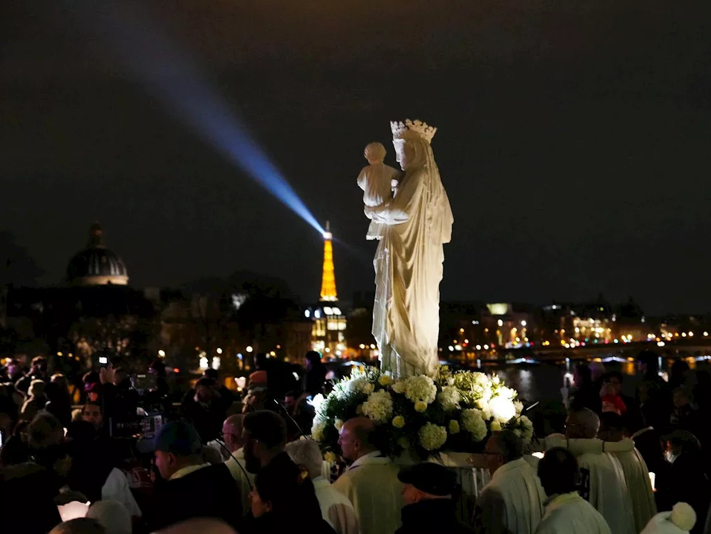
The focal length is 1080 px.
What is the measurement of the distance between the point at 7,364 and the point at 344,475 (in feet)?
53.8

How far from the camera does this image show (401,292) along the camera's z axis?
9646 millimetres

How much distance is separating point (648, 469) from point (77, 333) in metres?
66.7

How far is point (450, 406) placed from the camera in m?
8.88

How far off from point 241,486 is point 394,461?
49.1 inches

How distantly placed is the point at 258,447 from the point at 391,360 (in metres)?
3.18

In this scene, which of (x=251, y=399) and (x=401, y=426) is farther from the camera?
(x=251, y=399)

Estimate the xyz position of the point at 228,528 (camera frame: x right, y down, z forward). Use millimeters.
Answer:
(-438, 900, 3724)

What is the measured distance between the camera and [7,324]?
6604 cm

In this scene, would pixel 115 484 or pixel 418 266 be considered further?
pixel 418 266

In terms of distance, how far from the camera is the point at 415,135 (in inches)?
385

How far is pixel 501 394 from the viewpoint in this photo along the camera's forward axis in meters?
9.28

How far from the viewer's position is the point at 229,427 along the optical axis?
8.12 m

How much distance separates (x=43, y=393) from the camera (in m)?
13.4

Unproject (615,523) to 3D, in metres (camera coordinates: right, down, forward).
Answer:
(2.15, 2.11, 8.89)

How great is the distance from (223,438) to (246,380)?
9.21 metres

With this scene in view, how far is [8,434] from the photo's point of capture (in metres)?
10.8

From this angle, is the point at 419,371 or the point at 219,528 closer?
the point at 219,528

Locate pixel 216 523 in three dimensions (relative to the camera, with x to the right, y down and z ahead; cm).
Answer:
(-48, 88, 371)

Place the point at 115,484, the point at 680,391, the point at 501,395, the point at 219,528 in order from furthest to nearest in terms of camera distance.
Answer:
the point at 680,391 > the point at 501,395 > the point at 115,484 > the point at 219,528

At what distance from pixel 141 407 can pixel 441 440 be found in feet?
13.9

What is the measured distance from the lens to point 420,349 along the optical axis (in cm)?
961

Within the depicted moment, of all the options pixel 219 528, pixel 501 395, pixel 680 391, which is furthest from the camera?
pixel 680 391
